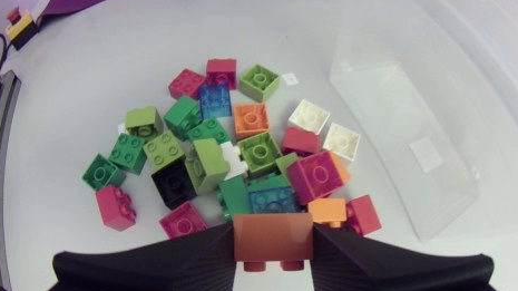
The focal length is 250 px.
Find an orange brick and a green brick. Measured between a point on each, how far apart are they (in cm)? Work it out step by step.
Orange brick: at (248, 113), depth ≈ 24.6 cm
Green brick: at (259, 83), depth ≈ 25.6 cm
Gap across the image ≈ 3.5 cm
Depth gap = 25.6 − 24.6 = 1.0 cm
Distance = √(gap across the image² + depth gap²) = √(3.5² + 1.0²) = 3.6 cm
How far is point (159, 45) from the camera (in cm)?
29.8
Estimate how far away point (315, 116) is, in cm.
24.7
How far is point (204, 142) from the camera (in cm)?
19.0
